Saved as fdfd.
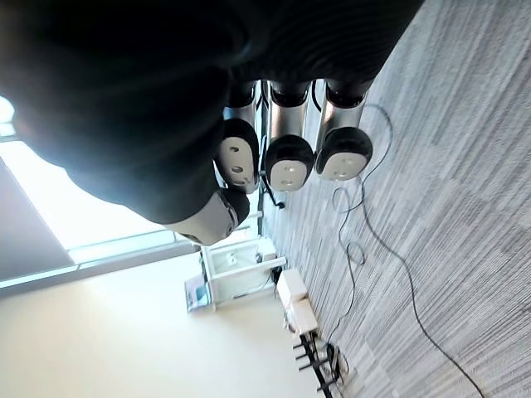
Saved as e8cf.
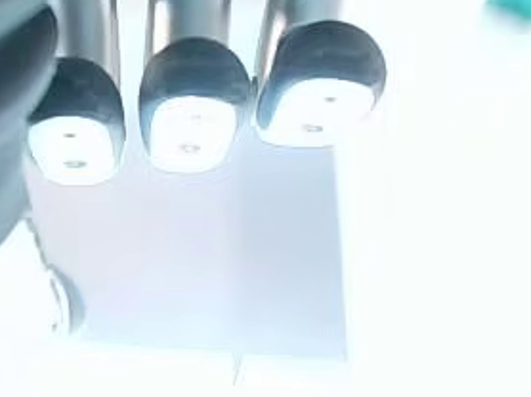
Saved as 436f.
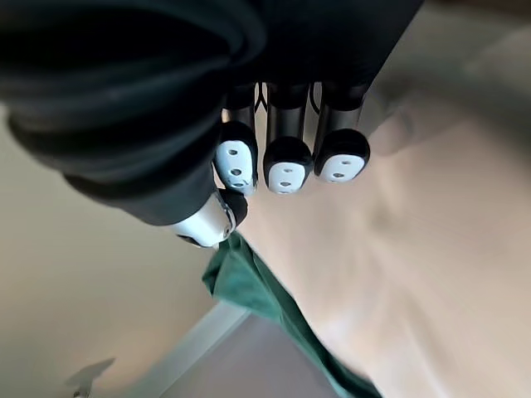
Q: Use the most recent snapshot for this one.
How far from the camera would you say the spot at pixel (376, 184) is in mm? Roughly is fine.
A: 171 millimetres
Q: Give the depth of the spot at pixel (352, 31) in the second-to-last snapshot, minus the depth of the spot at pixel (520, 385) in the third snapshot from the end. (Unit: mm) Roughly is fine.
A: -536 millimetres
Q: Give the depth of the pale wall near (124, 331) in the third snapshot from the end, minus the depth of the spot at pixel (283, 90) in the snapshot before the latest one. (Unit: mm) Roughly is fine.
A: 1850 millimetres
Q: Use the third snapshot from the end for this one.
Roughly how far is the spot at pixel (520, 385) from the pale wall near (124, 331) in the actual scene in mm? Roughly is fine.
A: 2277 millimetres
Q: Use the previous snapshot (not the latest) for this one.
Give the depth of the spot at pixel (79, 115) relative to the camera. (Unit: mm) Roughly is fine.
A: 130 millimetres
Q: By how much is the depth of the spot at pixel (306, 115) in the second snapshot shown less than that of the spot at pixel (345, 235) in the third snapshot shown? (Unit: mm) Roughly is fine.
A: 54 millimetres
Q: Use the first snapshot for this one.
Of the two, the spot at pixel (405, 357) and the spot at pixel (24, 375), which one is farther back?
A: the spot at pixel (24, 375)
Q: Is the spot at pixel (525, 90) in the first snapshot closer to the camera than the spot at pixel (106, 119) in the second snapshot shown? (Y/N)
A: N
